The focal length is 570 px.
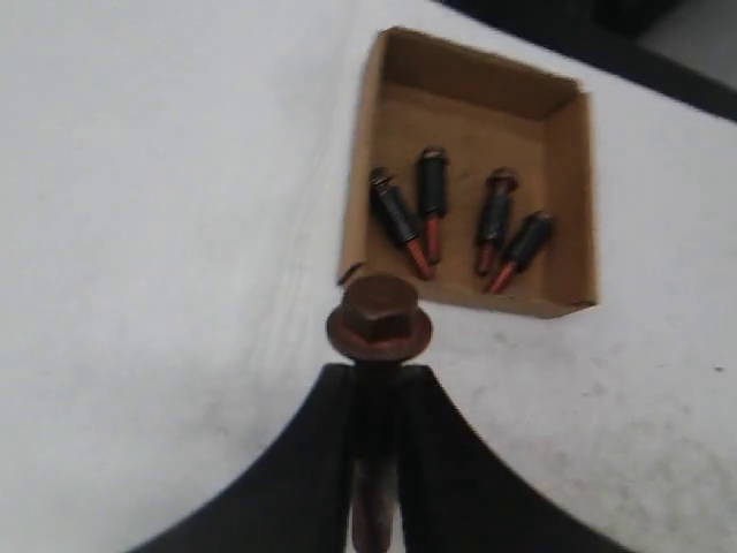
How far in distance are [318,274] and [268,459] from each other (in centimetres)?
25.2

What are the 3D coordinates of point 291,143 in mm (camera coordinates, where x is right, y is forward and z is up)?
(-48, 352, 67)

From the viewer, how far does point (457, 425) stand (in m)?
0.09

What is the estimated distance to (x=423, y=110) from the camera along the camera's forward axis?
0.39m

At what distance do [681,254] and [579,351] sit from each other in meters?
0.13

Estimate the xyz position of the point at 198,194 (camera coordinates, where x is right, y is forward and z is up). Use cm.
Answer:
(-9.7, 32.3, 3.3)

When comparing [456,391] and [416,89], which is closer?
[456,391]

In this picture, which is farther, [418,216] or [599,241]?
[599,241]

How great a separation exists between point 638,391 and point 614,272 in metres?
0.08

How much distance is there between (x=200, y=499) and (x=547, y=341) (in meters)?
0.22

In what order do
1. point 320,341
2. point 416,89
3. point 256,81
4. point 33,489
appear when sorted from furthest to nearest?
point 416,89 → point 256,81 → point 320,341 → point 33,489

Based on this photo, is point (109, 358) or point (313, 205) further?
point (313, 205)

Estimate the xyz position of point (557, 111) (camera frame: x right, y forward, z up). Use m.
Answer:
(0.133, 0.404, 0.100)

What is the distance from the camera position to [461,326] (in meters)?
0.35

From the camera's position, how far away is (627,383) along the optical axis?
37.6cm

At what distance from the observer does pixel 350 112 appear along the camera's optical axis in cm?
37.1

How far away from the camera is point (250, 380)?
0.984 ft

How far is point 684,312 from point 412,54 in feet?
0.87

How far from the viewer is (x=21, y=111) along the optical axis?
1.003ft

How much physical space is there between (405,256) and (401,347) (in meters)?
0.25

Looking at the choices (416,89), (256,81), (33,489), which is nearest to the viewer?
(33,489)

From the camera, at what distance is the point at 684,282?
41.9 centimetres

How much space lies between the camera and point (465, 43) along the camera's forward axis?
42.0cm
